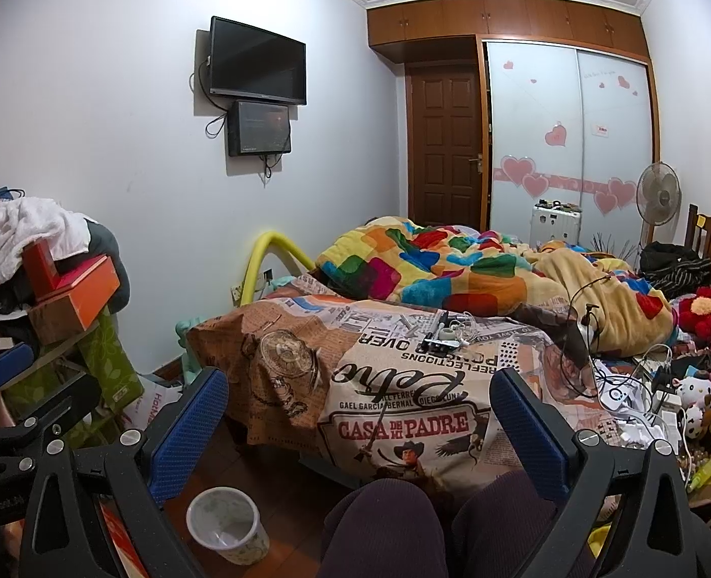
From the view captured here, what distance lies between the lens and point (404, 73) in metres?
2.70

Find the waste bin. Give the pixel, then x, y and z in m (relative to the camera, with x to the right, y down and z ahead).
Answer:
(228, 524), at (-0.353, 0.658, 0.632)

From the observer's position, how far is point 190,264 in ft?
4.24

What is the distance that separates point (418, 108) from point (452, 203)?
1.07 metres

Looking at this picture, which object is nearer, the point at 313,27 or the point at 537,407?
the point at 537,407

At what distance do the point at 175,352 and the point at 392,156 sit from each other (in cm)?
268.7

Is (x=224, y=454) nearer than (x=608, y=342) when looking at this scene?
No

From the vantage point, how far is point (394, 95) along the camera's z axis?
9.113ft

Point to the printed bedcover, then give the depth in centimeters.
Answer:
(395, 404), 57.5 centimeters

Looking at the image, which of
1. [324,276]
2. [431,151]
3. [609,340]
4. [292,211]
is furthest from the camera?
[431,151]

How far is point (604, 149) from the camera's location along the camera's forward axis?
1.65 meters

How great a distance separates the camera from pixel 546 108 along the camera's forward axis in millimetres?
1769

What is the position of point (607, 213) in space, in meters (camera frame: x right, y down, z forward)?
(2.000, -0.588, 1.824)

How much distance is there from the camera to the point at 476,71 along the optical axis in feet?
7.70

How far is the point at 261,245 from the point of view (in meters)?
1.60

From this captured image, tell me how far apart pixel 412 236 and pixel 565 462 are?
1.37 m

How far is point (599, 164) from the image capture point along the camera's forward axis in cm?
172.4

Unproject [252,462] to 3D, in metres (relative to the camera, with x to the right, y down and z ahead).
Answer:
(-0.343, 0.579, 0.885)

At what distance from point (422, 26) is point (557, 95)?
49.55 inches
